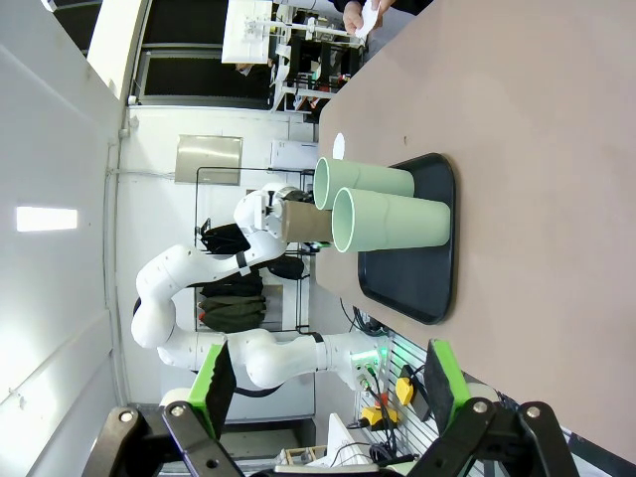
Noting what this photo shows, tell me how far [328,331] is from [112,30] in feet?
14.432

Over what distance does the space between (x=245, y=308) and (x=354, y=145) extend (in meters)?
3.419

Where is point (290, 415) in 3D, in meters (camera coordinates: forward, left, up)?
(4.490, 0.391, -2.187)

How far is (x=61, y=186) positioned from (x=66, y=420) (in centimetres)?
193.2

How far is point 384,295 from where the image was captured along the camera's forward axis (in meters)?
0.710

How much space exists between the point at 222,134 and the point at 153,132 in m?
0.859

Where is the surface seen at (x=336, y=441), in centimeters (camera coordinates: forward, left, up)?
(121.7, -6.1, -70.4)

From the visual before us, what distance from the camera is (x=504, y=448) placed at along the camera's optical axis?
8.8 cm

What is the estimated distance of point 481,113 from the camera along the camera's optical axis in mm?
423

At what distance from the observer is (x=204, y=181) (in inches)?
161.83

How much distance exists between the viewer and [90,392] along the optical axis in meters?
2.875

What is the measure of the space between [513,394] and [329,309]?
3468 millimetres

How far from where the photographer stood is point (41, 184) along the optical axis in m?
2.033

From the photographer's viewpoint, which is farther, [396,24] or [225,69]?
[225,69]

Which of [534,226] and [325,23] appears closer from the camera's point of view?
[534,226]

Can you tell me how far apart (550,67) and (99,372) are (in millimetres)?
4160

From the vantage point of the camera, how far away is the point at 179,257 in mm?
922

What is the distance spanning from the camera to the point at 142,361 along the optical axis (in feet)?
13.025

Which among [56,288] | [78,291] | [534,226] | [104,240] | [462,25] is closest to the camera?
[534,226]

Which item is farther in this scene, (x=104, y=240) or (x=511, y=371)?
(x=104, y=240)

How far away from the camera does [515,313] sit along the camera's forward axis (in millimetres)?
374

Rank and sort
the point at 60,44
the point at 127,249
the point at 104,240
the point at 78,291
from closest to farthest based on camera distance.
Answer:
the point at 60,44
the point at 78,291
the point at 104,240
the point at 127,249

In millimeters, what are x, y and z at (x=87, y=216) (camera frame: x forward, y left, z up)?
(3020, 2271, 355)
